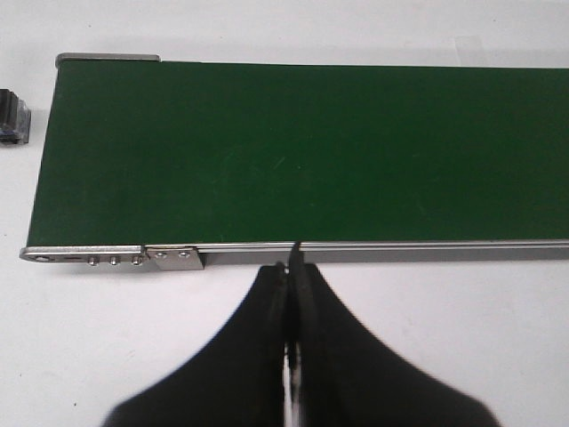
Input: From this vantage point, how far off is the spot at pixel (194, 237)? Answer in a sentence.
Output: The distance between the lens and the spot at pixel (194, 237) is 29.8 centimetres.
Input: Checking: how far is the spot at pixel (281, 48) from my camera right now? Answer in a sentence.
Output: The spot at pixel (281, 48) lies at roughly 44.3 centimetres from the camera.
Input: Checking: how far is the spot at pixel (379, 351) from my camera right now? Answer in a sentence.
Output: The range from the camera to the spot at pixel (379, 351) is 6.9 centimetres.
Input: How far is it from the spot at pixel (524, 391) over to the spot at pixel (384, 154)? Answer in a sentence.
Output: The Euclidean distance from the spot at pixel (524, 391) to the spot at pixel (384, 154) measures 21.7 centimetres.
